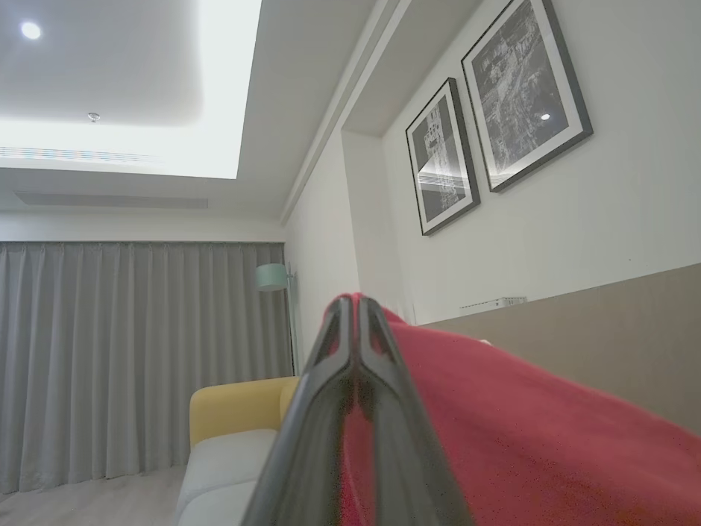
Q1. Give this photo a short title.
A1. Gripper with red fabric in a living room

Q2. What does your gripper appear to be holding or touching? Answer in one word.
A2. Cloth

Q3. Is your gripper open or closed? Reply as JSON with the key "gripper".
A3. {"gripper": "closed"}

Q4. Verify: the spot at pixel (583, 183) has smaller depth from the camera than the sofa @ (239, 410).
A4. yes

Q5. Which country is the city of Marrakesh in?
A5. Marrakesh is in Morocco.

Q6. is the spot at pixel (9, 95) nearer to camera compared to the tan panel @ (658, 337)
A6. no

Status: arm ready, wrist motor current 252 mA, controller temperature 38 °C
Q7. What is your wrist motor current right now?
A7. My wrist motor current is 252 mA.

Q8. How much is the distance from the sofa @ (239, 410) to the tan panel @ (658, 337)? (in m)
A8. 2.56 meters

